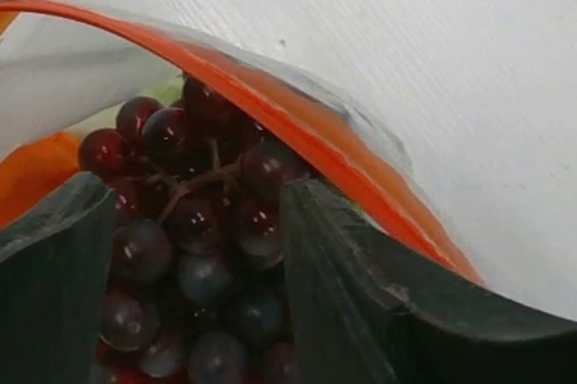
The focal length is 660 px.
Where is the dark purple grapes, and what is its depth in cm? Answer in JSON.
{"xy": [190, 260], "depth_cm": 22.0}
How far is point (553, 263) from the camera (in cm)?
34.3
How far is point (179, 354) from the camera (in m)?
0.22
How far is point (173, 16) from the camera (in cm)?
39.1
